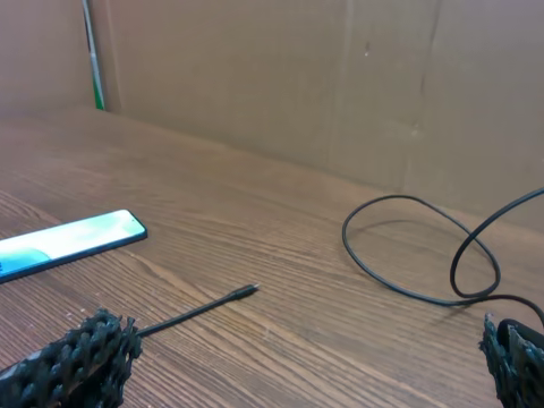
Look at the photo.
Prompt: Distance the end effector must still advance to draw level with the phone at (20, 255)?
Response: The remaining forward travel before the fingers are even with the phone at (20, 255) is 25.0 centimetres.

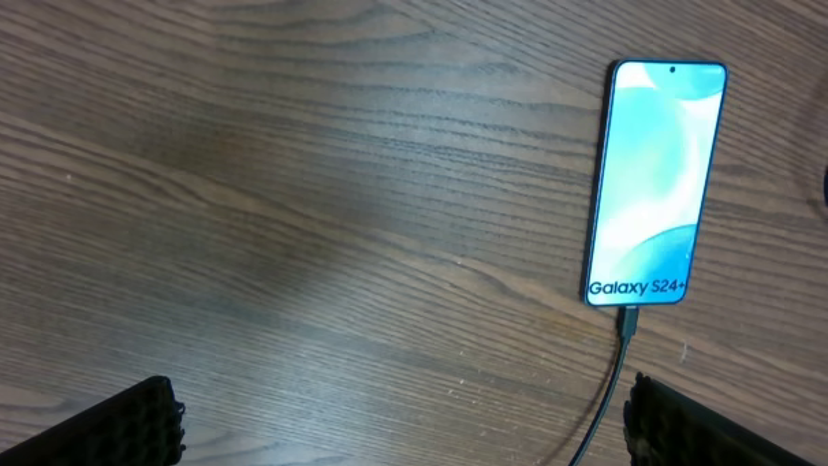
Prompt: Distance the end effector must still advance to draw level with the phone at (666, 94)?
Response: The remaining forward travel before the fingers are even with the phone at (666, 94) is 21.3 centimetres.

